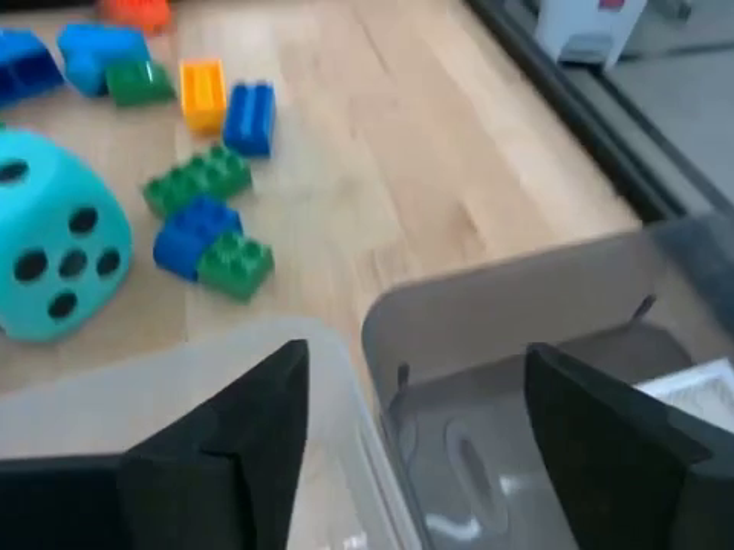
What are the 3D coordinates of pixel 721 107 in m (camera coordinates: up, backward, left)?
(0.646, -1.864, -1.365)

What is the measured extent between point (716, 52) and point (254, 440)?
274.3 cm

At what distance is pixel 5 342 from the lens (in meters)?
0.269

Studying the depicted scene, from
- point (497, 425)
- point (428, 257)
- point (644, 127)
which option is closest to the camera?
point (497, 425)

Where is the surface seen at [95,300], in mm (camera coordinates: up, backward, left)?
(-14, -272, 149)

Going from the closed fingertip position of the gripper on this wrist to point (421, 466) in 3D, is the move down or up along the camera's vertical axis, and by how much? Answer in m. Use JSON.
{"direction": "down", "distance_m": 0.072}

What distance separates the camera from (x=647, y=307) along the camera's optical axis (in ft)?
0.873

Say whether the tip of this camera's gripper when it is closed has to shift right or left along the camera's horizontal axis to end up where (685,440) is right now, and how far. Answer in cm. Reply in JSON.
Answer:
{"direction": "right", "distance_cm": 2.9}

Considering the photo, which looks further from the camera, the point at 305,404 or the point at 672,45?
the point at 672,45

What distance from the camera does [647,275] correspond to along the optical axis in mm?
241

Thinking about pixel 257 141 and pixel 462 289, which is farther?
pixel 257 141

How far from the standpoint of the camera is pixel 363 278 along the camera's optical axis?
299mm

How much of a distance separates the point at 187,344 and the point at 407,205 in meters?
0.166

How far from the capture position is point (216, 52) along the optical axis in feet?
1.476

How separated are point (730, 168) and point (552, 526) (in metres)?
1.900

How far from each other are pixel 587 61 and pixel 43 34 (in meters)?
2.011

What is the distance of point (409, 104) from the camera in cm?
40.7

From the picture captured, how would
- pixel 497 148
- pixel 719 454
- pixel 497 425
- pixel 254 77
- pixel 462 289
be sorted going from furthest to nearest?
pixel 254 77 > pixel 497 148 > pixel 497 425 > pixel 462 289 > pixel 719 454

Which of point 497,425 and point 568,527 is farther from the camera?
point 497,425

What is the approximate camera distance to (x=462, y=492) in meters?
0.225

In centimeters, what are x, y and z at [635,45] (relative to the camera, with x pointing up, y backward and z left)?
(101.0, -213.1, -117.8)

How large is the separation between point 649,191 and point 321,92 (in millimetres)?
263

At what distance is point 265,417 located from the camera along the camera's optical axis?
7.2 centimetres

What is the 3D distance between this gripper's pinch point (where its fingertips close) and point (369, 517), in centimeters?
14.2

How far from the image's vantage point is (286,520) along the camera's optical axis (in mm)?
86

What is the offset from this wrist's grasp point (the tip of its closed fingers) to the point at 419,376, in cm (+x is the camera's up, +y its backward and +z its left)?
(-3.4, -14.7, -1.5)

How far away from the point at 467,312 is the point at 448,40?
34.7 cm
